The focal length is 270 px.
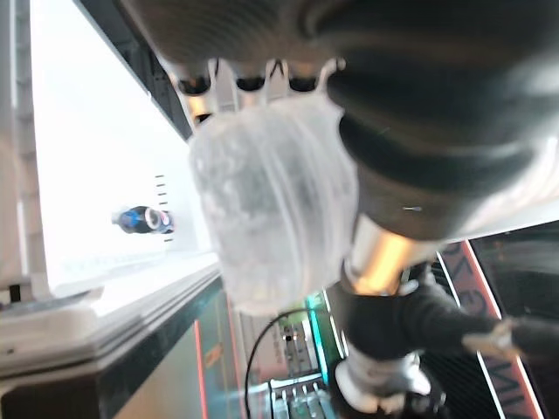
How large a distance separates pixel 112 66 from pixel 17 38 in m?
0.198

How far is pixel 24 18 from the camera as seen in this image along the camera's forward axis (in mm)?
217

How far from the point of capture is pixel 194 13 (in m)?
0.066

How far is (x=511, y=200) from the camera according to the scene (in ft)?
0.424

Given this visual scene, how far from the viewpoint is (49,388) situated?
10.5 cm

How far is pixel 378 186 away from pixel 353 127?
18 mm

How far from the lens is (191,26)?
0.230ft

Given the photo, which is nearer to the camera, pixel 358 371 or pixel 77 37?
pixel 358 371

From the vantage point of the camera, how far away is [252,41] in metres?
0.073

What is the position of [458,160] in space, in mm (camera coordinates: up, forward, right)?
(15, 62, 39)

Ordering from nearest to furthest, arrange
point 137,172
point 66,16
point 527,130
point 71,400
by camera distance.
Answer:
point 527,130 → point 71,400 → point 66,16 → point 137,172

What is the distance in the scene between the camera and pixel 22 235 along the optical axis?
18.6cm

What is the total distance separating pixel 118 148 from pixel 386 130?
0.494m

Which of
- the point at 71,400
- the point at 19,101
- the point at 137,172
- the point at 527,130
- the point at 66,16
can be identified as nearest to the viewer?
the point at 527,130

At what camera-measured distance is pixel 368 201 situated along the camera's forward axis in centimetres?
9.0

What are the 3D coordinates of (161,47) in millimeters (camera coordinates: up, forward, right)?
(52, 80, -36)

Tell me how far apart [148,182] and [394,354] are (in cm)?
51.1

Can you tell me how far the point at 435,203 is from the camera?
0.241 ft

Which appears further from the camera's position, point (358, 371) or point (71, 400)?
point (358, 371)

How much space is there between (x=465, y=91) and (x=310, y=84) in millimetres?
92

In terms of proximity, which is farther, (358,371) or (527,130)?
(358,371)

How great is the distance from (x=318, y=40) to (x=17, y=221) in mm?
230

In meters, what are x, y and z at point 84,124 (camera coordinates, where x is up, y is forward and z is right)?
(0.133, 0.367, -0.268)
